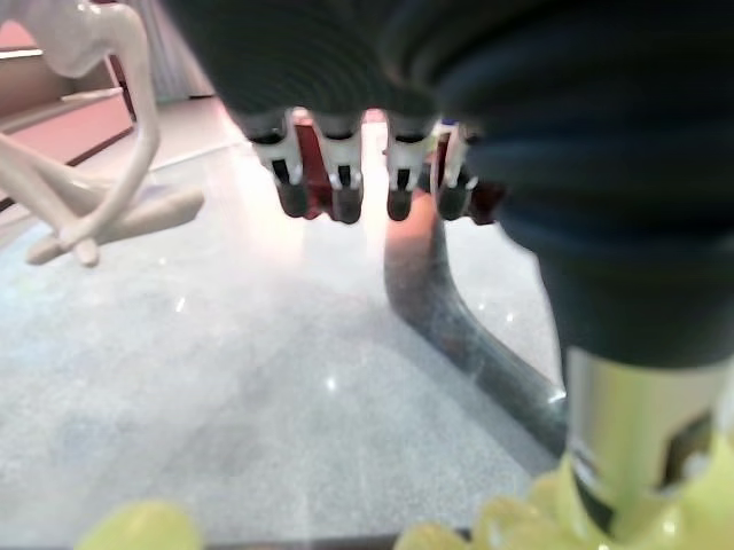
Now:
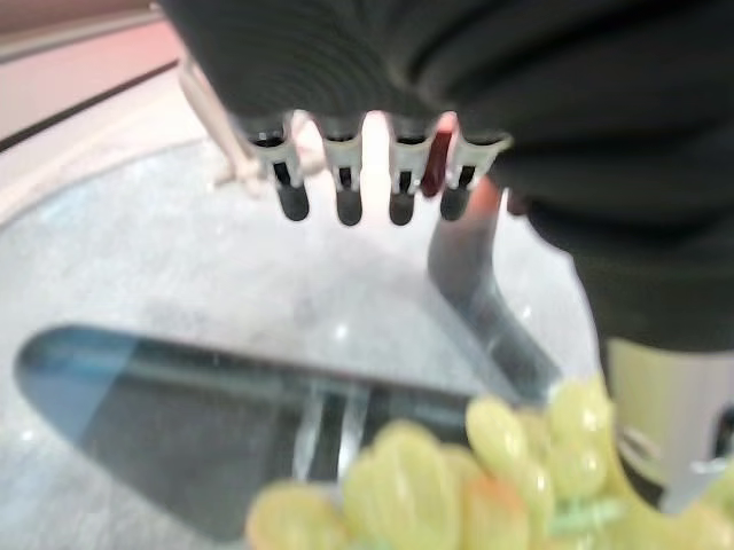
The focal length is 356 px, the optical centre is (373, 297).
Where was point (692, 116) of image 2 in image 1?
on the gripper
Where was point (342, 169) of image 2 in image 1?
on the gripper
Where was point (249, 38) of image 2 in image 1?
on the gripper
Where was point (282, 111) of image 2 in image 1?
on the gripper
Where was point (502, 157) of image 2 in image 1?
on the gripper
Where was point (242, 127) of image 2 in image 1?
on the gripper
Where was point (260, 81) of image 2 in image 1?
on the gripper
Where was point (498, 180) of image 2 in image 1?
on the gripper
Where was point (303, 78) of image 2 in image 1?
on the gripper
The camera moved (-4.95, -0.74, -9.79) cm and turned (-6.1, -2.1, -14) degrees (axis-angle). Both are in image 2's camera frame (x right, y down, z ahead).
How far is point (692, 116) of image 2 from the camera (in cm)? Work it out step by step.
Same point in image 1: it moves with the camera, so can't triangulate
Depth by eye ~ 4.0 cm
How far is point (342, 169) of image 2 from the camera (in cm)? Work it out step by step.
Same point in image 1: it moves with the camera, so can't triangulate
Depth by eye ~ 14.5 cm
